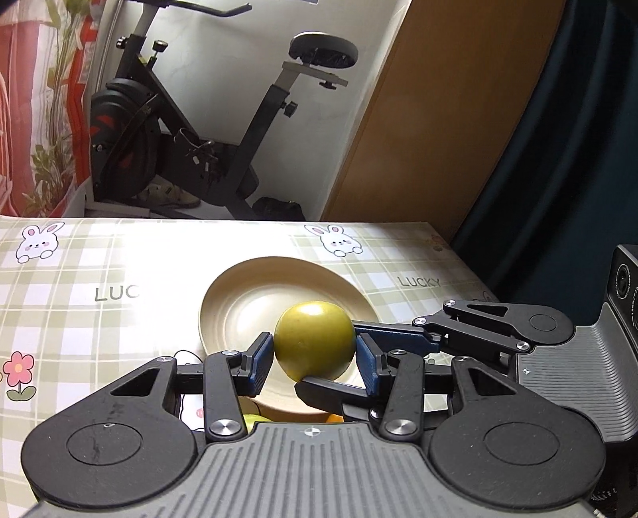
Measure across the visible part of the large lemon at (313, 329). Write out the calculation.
Real span ≈ 3.8 cm
Edge pixels: (312, 301), (315, 376)
Span in pixels = √((315 - 312)² + (376 - 301)²) = 75 px
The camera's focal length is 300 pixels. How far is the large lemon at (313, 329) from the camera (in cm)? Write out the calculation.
Depth = focal length × real span / span in pixels = 300 × 3.8 / 75 = 15.2 cm
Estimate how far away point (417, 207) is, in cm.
64.4
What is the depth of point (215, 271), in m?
0.350
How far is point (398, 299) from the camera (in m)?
0.412
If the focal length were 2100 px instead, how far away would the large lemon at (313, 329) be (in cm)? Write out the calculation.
Depth = focal length × real span / span in pixels = 2100 × 3.8 / 75 = 106.4 cm
